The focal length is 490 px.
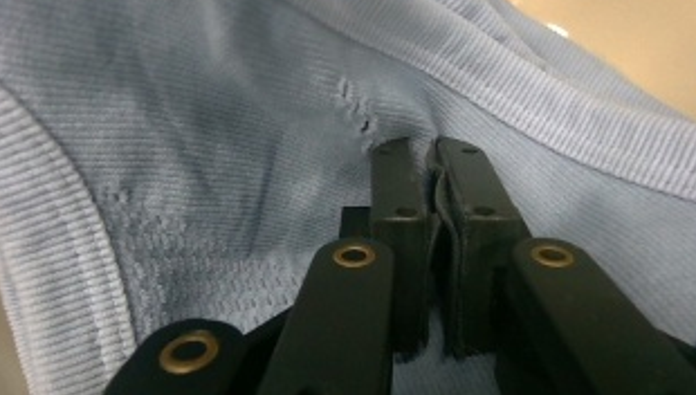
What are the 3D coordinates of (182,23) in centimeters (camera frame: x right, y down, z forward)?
(-3.1, -3.3, 9.6)

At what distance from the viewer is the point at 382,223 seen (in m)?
0.08

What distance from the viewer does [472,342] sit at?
0.271ft

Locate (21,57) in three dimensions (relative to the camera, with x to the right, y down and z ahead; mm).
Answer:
(-58, -25, 91)

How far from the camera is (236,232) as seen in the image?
104 mm

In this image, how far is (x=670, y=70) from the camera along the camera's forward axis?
0.369 feet

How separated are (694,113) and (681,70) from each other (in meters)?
0.01

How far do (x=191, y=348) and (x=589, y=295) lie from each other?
54mm

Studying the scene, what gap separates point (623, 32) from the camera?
11.7cm

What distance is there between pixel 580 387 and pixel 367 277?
0.03 metres

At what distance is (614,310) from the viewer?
0.06 m

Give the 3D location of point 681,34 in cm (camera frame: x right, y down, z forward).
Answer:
(8.1, -4.0, 11.2)

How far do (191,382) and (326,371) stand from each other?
1.6cm

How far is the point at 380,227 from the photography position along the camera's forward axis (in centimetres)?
8.1

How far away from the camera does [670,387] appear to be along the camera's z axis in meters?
0.05

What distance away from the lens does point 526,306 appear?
0.07 meters
